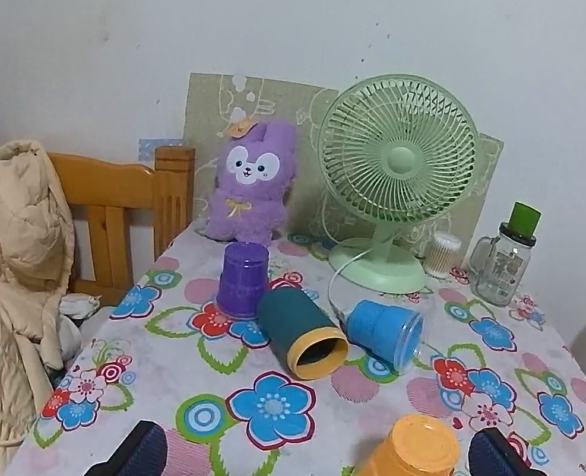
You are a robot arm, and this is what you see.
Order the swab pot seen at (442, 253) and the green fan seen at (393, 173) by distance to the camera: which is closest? green fan
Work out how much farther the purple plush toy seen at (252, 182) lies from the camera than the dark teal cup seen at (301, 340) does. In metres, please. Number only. 0.258
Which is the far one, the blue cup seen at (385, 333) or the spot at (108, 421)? blue cup seen at (385, 333)
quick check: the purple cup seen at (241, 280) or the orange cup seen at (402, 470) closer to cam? orange cup
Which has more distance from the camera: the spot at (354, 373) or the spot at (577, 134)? spot at (577, 134)
